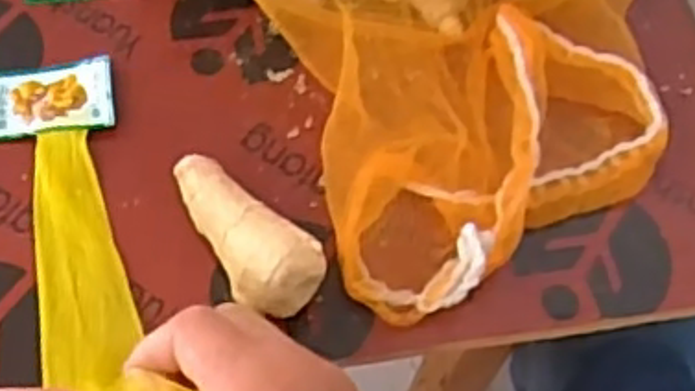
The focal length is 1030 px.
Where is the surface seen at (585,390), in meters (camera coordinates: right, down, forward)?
(0.130, 0.107, 0.581)

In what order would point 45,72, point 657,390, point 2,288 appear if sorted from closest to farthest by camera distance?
point 2,288 < point 45,72 < point 657,390

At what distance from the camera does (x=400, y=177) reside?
0.456 meters

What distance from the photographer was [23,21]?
0.500m

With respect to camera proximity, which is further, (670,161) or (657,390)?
(657,390)

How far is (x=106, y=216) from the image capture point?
45.0 cm

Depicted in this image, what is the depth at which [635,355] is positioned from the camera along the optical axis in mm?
572

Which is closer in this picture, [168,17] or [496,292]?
[496,292]

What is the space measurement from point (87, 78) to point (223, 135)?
71 mm

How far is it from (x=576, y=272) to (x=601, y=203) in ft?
0.121

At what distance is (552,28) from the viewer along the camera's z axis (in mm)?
514

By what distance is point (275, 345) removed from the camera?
370 mm

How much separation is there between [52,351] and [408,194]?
0.167m

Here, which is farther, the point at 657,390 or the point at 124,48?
the point at 657,390

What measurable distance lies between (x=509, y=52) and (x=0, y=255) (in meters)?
0.245

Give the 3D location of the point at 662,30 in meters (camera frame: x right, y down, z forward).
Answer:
(0.161, -0.085, 0.537)

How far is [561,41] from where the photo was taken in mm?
503

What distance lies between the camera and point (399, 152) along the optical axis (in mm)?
457

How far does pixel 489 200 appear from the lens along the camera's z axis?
0.458m

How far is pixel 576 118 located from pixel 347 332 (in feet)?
0.515

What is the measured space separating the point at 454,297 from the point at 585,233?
7.7cm

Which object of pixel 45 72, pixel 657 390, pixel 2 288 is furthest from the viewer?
pixel 657 390

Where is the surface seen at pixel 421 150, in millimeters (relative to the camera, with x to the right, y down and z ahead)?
(32, -20, 456)
